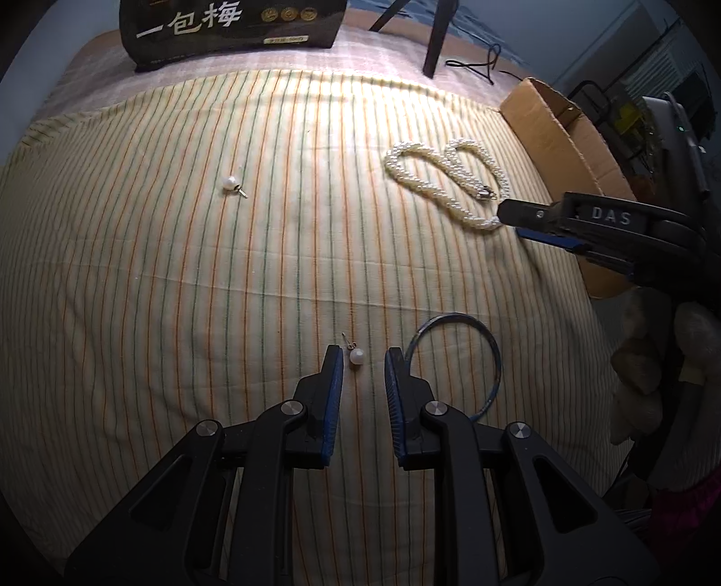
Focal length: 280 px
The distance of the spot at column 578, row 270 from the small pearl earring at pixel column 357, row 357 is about 24.6 cm.
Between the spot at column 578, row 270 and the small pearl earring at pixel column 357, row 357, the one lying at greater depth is the spot at column 578, row 270.
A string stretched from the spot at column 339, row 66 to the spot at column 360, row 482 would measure 34.1 cm.
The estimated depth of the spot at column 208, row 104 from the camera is 16.1 cm.
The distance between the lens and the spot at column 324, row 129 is 18.1 cm.
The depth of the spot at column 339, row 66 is 21.6 cm.
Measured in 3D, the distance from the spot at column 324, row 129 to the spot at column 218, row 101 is 9.4 cm.
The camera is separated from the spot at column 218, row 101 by 16.5 cm.
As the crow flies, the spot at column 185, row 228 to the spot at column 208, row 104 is 11.5 cm.
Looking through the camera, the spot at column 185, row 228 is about 13.5 cm away.
